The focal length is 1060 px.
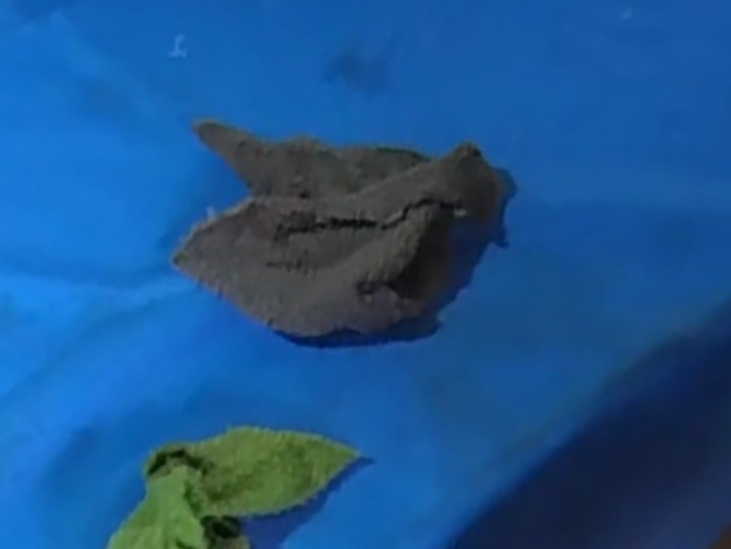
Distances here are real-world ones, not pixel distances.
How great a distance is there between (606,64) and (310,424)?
0.251 metres

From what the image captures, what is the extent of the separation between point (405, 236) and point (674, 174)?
0.141 metres

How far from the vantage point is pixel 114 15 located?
1.885 ft

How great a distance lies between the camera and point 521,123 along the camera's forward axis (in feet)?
1.649

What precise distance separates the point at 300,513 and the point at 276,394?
0.054m

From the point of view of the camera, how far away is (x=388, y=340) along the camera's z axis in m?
0.430

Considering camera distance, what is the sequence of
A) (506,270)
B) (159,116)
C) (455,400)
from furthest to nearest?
(159,116) → (506,270) → (455,400)

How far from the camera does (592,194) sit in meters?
0.479

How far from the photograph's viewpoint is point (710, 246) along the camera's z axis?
0.459 metres

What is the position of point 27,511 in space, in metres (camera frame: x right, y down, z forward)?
(-0.122, 0.085, 0.375)

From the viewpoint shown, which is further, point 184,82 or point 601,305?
point 184,82

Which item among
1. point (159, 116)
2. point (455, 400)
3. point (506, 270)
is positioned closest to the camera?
point (455, 400)

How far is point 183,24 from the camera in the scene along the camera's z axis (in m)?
0.566

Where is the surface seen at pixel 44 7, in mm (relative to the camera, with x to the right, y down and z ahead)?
(-175, -144, 582)

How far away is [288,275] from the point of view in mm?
429

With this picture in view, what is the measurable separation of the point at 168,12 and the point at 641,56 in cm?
24.6

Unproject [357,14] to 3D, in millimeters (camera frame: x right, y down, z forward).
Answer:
(-5, -136, 568)

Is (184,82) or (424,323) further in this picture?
(184,82)

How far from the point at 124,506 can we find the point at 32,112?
0.238 meters

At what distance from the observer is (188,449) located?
0.383m

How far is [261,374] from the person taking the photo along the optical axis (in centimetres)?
41.8

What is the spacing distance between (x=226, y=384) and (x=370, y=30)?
23.2 centimetres
